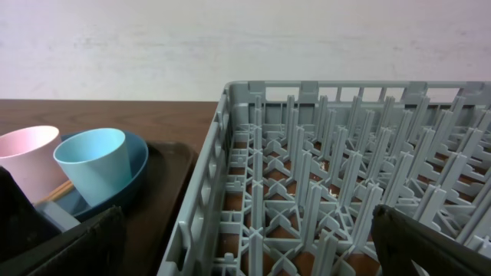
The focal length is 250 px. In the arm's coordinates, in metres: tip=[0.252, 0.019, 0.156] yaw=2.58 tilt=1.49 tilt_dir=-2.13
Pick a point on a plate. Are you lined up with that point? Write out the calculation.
Plate: at (72, 202)
Spot straight below the gripper: below the image
Offset right in the image ≈ -0.233 m
Offset up in the image ≈ 0.173 m
Image right, in the arm's axes = (cos(yaw), sin(yaw)) = (cos(2.58), sin(2.58)) = (-0.846, 0.533)
Image up, in the arm's axes = (-sin(yaw), cos(yaw)) = (-0.533, -0.846)
Move = offset right × image right + offset up × image up = -0.233 × (-0.846, 0.533) + 0.173 × (-0.533, -0.846) = (0.105, -0.271) m
New position = tip + move = (0.252, 0.019) + (0.105, -0.271) = (0.357, -0.252) m
Distance to move = √(0.105² + (-0.271)²) = 0.291 m
Lined up (within 0.02 m)? 0.291 ≥ 0.02, so no
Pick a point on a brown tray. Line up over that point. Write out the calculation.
Brown tray: at (154, 208)
Spot straight below the gripper: below the image
Offset right in the image ≈ -0.125 m
Offset up in the image ≈ 0.173 m
Image right, in the arm's axes = (cos(yaw), sin(yaw)) = (cos(2.58), sin(2.58)) = (-0.846, 0.533)
Image up, in the arm's axes = (-sin(yaw), cos(yaw)) = (-0.533, -0.846)
Move = offset right × image right + offset up × image up = -0.125 × (-0.846, 0.533) + 0.173 × (-0.533, -0.846) = (0.014, -0.213) m
New position = tip + move = (0.252, 0.019) + (0.014, -0.213) = (0.266, -0.194) m
Distance to move = √(0.014² + (-0.213)²) = 0.213 m
Already lined up (within 0.02 m)? 0.213 ≥ 0.02, so no
